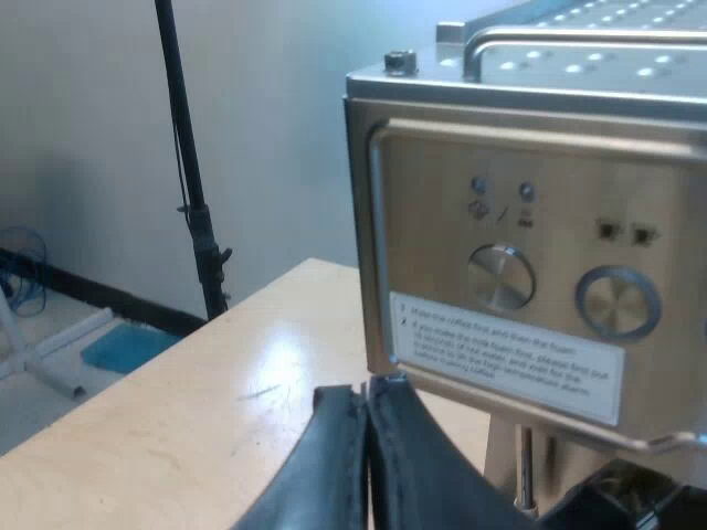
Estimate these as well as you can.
(1) Estimate the distance between the camera and the bench at (221, 407). In m, please. Answer in a sentence.
Solution: The z-distance from the camera to the bench at (221, 407) is 0.581 m.
(2) In terms of distance from the camera, by what margin does the surface at (301, 140) exceed the stand pole at (188, 177), in m? Answer in a sentence.
Solution: Depth-wise, the surface at (301, 140) exceeds the stand pole at (188, 177) by 0.225 m.
(3) Looking at this photo, what's the depth of the espresso machine at (520, 276), in m? Answer in a sentence.
Solution: The camera sees the espresso machine at (520, 276) at a depth of 0.177 m.
(4) What depth would a depth sensor at the camera report for the surface at (636, 438), in m? Answer in a sentence.
Solution: The camera sees the surface at (636, 438) at a depth of 0.178 m.
(5) Roughly how far is the bench at (221, 407) from the espresso machine at (520, 276) in the actual scene, in m? Answer in a sentence.
Solution: Measured point to point, the bench at (221, 407) and the espresso machine at (520, 276) are 0.451 m apart.
(6) What's the distance to the surface at (126, 245) from the camera position, in m? Answer in a sentence.
Solution: The distance between the lens and the surface at (126, 245) is 2.081 m.
(7) Please tell me the depth of the surface at (560, 231) as seen from the camera. In m, please. Answer in a sentence.
Solution: Seen from the camera, the surface at (560, 231) lies at a depth of 0.165 m.
